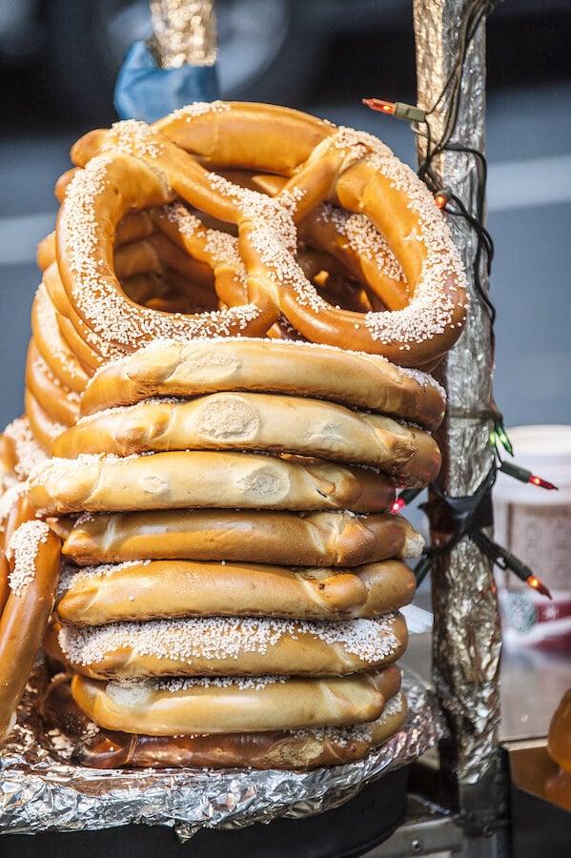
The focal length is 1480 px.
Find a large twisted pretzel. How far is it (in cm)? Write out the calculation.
Position in the image: (260, 232)
Endpoints: (66, 200), (460, 266)
Size in the image = √((460 - 66)² + (266 - 200)²) = 399 px
True size ≈ 17.0 cm
Depth = focal length · true size / size in the image = 1480 · 17.0 / 399 = 63.1 cm
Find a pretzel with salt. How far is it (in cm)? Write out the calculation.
Position in the image: (306, 189)
Endpoints: (120, 123), (463, 317)
Size in the image = √((463 - 120)² + (317 - 123)²) = 394 px
True size ≈ 16.8 cm
Depth = focal length · true size / size in the image = 1480 · 16.8 / 394 = 63.1 cm
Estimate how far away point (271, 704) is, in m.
0.540
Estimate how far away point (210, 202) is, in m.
0.632
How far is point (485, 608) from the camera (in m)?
0.667
